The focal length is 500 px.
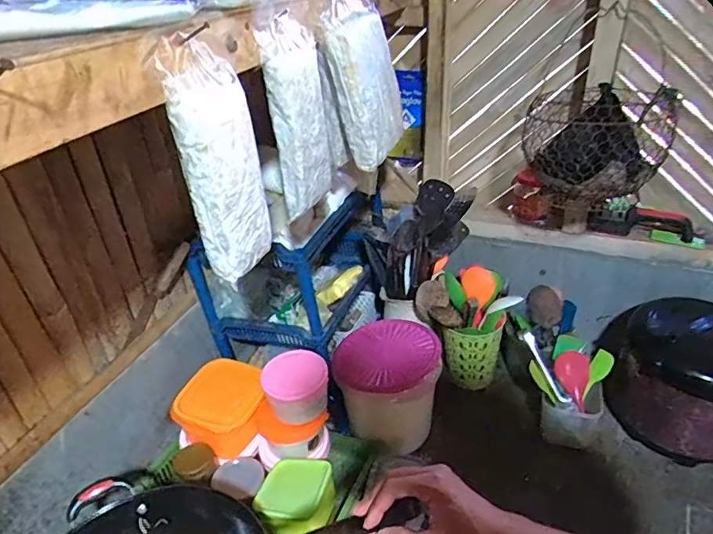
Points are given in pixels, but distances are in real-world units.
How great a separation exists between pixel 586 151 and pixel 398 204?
0.548 meters

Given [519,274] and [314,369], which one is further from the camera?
[519,274]

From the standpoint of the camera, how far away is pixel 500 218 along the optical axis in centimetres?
114.5

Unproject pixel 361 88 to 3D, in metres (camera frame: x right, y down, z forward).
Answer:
(0.008, -0.253, 0.712)

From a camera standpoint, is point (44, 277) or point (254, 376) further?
point (254, 376)

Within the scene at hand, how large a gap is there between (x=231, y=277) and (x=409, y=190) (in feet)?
2.460

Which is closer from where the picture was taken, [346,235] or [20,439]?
[20,439]

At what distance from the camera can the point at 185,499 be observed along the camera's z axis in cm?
73.8

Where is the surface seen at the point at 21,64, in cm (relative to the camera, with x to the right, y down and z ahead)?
(-21.6, -13.1, 34.2)

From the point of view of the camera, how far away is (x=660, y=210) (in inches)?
39.80

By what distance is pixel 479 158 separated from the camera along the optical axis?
3.832 feet

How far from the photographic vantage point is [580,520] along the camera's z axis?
0.944 meters

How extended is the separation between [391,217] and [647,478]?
772mm

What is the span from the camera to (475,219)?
1162mm

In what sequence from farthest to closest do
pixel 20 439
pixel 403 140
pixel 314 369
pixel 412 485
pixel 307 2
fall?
pixel 403 140 > pixel 314 369 > pixel 20 439 > pixel 307 2 > pixel 412 485

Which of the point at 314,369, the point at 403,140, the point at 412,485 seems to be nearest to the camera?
the point at 412,485

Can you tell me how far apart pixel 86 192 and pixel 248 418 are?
0.455m

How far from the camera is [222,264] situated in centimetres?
54.8

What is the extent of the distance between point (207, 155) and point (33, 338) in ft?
1.479

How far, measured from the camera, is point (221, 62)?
1.657 ft

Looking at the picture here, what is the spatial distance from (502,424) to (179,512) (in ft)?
2.096

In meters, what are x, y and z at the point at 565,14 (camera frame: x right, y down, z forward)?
(0.441, -0.533, 1.031)

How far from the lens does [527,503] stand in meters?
0.987
